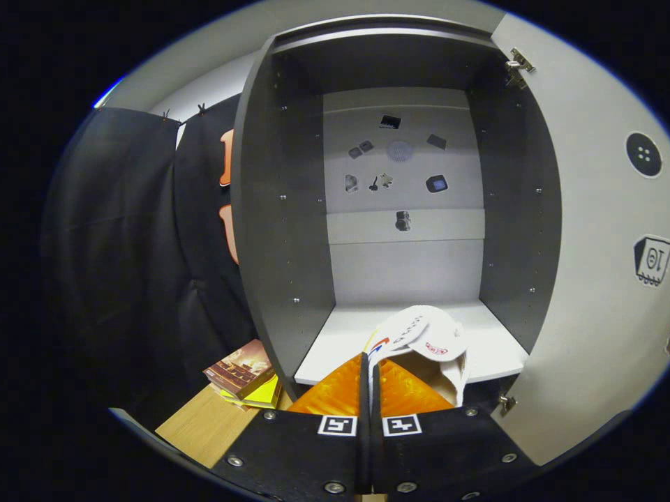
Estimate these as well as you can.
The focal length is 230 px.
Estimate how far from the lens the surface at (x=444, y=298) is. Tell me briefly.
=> Looks like 18.5 inches.
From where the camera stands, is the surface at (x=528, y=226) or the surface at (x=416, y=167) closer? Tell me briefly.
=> That would be the surface at (x=528, y=226).
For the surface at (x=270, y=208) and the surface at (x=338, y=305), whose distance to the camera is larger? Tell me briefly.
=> It's the surface at (x=338, y=305).
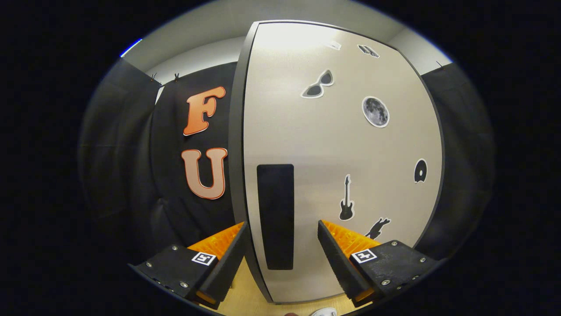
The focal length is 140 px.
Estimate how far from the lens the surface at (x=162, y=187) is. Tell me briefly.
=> Looks like 25.1 inches.
